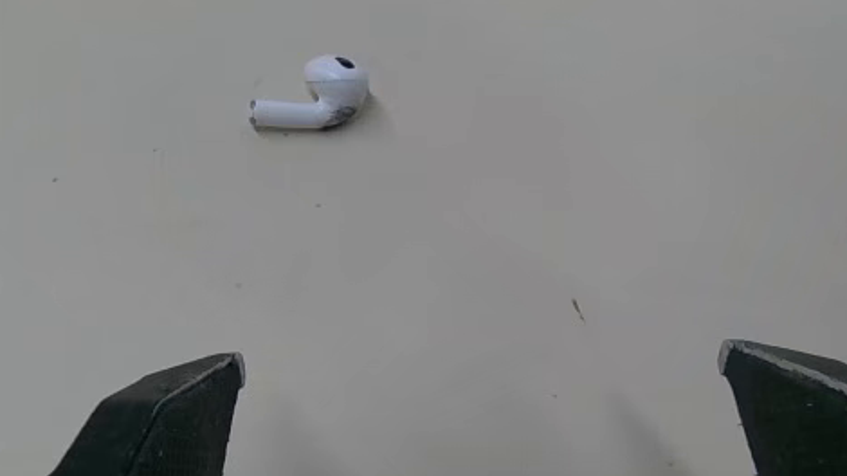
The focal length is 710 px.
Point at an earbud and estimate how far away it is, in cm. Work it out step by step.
Position in the image: (337, 89)
Endpoints: (271, 130), (362, 69)
Size in the image = sqrt((362 - 271)^2 + (130 - 69)^2) = 110 px
Actual size ≈ 2.7 cm
Depth = focal length * actual size / size in the image = 710 * 2.7 / 110 = 17.4 cm
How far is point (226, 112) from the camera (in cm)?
17.0
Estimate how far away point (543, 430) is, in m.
0.141
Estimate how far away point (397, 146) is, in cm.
17.2
